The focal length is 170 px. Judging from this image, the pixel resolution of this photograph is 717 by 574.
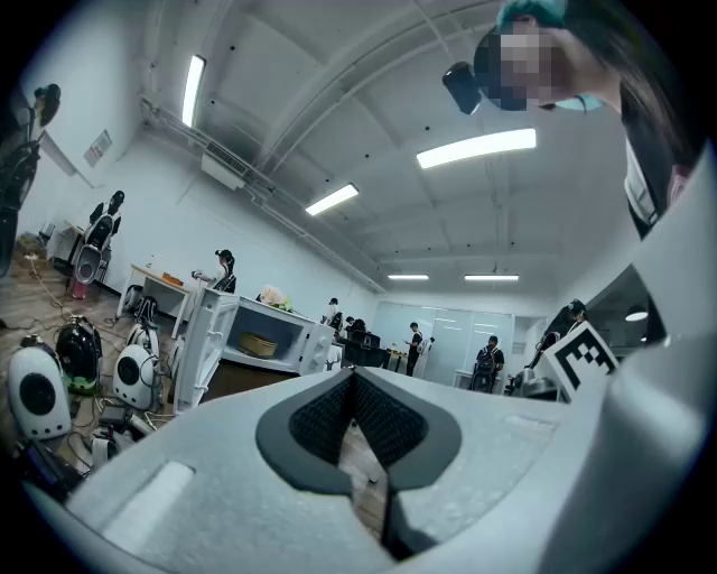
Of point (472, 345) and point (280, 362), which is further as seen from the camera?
point (472, 345)

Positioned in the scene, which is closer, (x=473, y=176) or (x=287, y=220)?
(x=473, y=176)

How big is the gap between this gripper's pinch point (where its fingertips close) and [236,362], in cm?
68.1

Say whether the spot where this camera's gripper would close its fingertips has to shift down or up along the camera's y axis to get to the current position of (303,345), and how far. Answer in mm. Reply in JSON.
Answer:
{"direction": "down", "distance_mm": 212}

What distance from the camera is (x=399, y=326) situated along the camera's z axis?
205.67 inches

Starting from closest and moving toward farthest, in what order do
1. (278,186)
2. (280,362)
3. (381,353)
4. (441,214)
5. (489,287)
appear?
(280,362) < (381,353) < (278,186) < (441,214) < (489,287)

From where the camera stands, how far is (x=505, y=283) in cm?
393.3

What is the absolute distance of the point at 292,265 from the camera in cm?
397.4

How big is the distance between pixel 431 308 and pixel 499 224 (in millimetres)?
2976

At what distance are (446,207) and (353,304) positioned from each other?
3.75 m

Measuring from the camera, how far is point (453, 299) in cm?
467.6

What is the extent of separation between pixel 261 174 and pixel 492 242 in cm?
512.1

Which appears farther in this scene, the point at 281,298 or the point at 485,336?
the point at 485,336

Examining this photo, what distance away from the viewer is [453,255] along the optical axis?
4177 millimetres

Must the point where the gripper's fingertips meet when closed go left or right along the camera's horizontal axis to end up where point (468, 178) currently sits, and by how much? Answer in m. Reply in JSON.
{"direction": "right", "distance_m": 1.864}

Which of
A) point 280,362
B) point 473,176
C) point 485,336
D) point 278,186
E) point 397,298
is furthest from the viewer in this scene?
point 397,298

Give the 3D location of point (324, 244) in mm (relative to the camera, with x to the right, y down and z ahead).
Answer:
(-808, -992, 4049)

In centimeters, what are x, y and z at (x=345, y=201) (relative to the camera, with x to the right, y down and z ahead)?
(-26.3, -190.9, 360.0)

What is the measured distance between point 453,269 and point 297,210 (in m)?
4.66

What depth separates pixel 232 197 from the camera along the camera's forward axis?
9.327ft

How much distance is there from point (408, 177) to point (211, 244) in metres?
3.93

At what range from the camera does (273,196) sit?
3101 millimetres

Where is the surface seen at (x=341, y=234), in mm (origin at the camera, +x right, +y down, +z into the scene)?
(-401, -1257, 4101)

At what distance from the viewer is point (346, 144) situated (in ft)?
7.51

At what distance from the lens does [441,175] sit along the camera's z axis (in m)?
2.40

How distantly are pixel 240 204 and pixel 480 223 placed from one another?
5.13 m

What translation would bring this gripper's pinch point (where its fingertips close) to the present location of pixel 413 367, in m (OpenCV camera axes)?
(1.445, 2.050, 3.859)
